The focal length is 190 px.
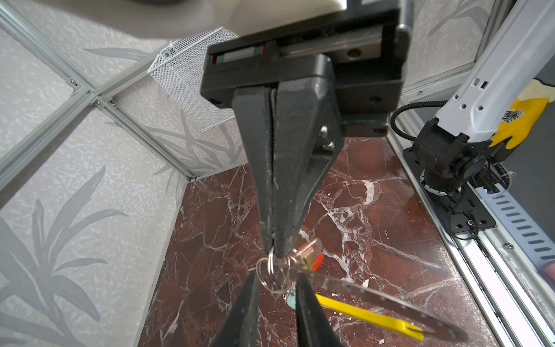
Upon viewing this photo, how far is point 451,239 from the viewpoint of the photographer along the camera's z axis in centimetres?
35.2

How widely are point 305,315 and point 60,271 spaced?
2.020 feet

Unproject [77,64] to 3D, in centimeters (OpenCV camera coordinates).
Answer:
(-52.8, -26.9, 51.5)

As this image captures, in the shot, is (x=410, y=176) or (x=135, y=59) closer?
(x=410, y=176)

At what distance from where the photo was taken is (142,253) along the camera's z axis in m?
0.586

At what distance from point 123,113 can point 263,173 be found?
2.376 ft

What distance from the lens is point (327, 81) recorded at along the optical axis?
0.257 feet

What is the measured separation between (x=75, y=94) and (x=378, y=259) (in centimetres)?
81.5

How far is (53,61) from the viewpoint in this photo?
481mm

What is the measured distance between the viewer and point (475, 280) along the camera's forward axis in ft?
1.028

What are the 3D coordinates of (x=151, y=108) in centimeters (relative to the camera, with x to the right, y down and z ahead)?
(-39.6, -19.0, 61.7)

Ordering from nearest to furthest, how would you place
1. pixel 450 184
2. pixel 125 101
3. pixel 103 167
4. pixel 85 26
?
1. pixel 450 184
2. pixel 85 26
3. pixel 103 167
4. pixel 125 101

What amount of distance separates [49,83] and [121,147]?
0.657 feet

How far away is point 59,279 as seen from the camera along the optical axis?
0.417 meters

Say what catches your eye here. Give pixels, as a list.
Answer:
- red-tagged key (309, 251)
- mint tag (290, 297)
- split ring (272, 264)

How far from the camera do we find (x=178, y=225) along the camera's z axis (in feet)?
2.164

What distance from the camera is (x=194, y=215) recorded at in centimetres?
65.4

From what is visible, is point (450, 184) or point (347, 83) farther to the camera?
point (450, 184)
